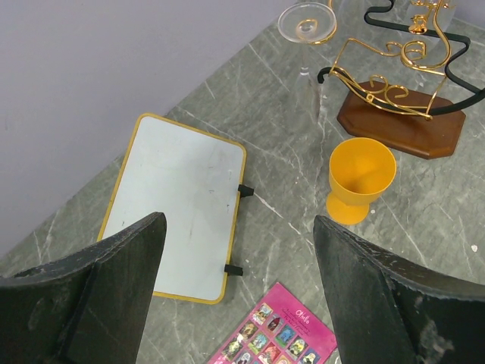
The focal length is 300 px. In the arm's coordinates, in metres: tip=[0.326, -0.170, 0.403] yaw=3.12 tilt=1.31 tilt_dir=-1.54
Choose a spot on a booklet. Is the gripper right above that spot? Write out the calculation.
Booklet: at (280, 333)
Where the gripper would land: (286, 291)
Offset right in the image ≈ -0.012 m
Offset up in the image ≈ -0.063 m
Image right, in the arm's axes = (cos(yaw), sin(yaw)) = (cos(3.12), sin(3.12)) = (-1.000, 0.022)
Image up, in the arm's axes = (-sin(yaw), cos(yaw)) = (-0.022, -1.000)
Move = offset right × image right + offset up × image up = -0.012 × (-1.000, 0.022) + (-0.063) × (-0.022, -1.000) = (0.013, 0.063) m
Target = tip + move = (0.326, -0.170) + (0.013, 0.063) = (0.339, -0.107) m
Distance to move = √(0.013² + 0.063²) = 0.064 m
Lined up (within 0.02 m)? 0.064 ≥ 0.02, so no
